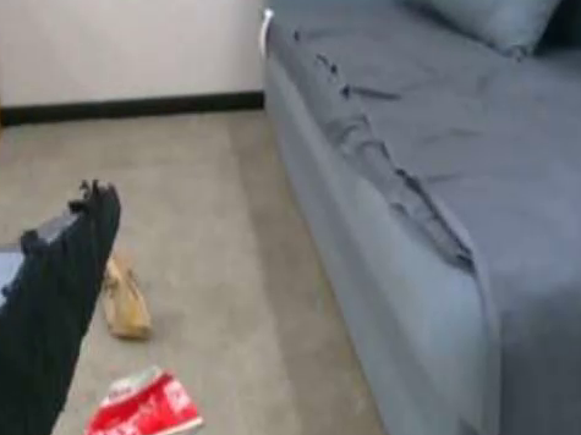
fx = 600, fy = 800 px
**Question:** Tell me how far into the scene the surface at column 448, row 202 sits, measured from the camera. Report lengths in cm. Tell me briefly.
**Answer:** About 67.2 cm from the camera.

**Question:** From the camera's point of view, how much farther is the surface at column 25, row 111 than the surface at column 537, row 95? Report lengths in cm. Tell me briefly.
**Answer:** Around 84.8 cm deeper.

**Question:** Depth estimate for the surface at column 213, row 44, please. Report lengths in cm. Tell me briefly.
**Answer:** Roughly 192.3 cm.

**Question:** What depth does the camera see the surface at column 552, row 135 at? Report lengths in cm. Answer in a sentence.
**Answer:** It's 85.2 cm away.

